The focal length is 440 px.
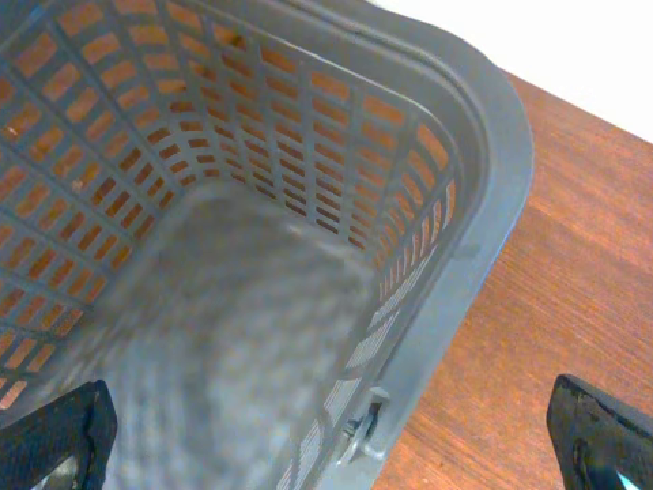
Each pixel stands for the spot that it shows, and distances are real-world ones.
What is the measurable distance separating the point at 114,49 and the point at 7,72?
6.7cm

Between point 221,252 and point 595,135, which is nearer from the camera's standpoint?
point 221,252

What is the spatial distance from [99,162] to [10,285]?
0.361 feet

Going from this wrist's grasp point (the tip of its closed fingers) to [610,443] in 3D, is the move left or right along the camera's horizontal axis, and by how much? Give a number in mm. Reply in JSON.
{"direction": "right", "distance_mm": 46}

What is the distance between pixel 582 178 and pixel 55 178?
508 millimetres

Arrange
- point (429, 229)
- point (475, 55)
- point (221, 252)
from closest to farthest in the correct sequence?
point (475, 55), point (429, 229), point (221, 252)

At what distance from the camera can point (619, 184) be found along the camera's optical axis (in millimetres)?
480

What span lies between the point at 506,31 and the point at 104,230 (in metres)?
0.479

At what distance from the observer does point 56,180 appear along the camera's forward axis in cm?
31.5

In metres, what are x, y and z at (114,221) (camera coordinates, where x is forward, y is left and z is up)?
(0.387, 0.184, 0.021)

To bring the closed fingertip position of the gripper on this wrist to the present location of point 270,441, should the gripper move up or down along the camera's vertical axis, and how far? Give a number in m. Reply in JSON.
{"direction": "down", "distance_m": 0.136}

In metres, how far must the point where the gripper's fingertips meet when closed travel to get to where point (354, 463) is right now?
0.064

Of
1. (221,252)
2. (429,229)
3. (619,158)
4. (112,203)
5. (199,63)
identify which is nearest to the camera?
(429,229)

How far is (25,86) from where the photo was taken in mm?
265

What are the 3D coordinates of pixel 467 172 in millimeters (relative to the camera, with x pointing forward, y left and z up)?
(197, -63, 33)

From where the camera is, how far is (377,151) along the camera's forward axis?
0.270 meters

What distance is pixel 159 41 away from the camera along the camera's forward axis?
30.7cm

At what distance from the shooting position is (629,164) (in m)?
0.488

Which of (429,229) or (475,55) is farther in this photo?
(429,229)

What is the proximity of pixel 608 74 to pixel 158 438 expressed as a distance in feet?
1.895

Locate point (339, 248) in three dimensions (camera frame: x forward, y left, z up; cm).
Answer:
(43.2, -1.3, -0.3)

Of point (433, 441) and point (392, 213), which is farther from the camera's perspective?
point (433, 441)

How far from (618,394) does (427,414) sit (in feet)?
0.595

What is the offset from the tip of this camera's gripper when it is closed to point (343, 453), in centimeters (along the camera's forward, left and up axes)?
(5.1, -0.5, -3.6)

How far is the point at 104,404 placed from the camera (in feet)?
0.314

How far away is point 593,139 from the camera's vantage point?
0.501 meters

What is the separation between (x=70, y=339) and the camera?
0.403 meters
